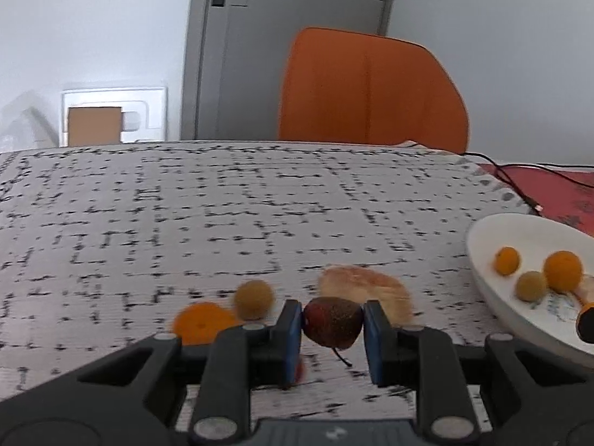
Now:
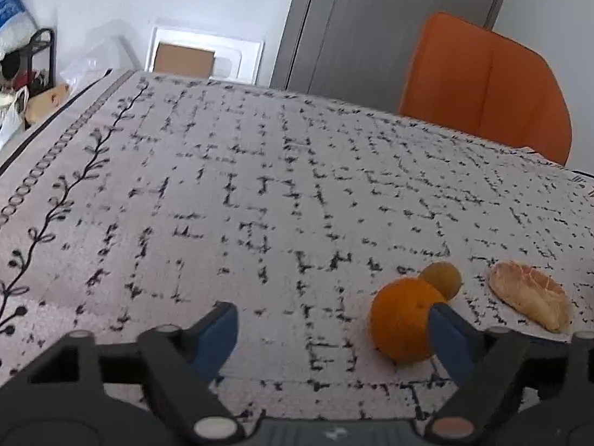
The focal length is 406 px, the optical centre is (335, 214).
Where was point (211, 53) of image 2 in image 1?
[119, 109]
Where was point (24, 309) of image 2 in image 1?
out of view
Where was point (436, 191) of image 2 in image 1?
[279, 210]
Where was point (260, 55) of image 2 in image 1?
[165, 101]
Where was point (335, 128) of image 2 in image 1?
[188, 170]
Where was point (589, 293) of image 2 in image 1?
[452, 278]
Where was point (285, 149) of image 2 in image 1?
[134, 201]
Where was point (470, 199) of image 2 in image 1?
[316, 210]
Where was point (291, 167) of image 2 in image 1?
[136, 217]
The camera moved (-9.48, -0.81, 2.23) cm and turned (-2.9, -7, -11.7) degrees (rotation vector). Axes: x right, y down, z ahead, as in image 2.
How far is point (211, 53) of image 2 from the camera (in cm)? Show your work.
Match in image 1: (119, 109)
Lens distortion: too large to triangulate
Depth by eye ≈ 148.0 cm
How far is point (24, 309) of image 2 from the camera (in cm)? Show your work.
Match in image 1: out of view, so can't triangulate
Depth by eye ≈ 14.3 cm
